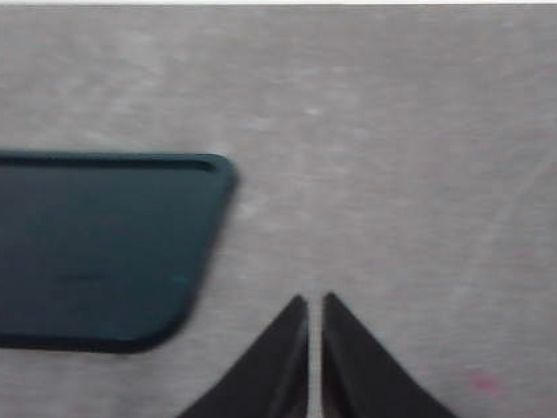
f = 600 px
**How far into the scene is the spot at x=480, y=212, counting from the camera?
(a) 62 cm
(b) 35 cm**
(b)

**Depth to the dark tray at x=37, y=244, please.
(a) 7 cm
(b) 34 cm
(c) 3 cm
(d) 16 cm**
(b)

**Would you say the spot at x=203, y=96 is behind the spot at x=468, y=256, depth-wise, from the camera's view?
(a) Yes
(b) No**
(a)

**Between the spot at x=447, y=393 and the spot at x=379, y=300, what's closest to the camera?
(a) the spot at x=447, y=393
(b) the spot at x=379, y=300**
(a)

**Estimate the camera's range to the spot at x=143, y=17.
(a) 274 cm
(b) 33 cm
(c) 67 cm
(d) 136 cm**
(c)

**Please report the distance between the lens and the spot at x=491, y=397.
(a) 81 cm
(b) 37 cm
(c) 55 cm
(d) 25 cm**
(d)

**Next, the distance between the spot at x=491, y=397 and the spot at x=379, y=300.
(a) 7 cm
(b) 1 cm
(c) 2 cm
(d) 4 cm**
(a)

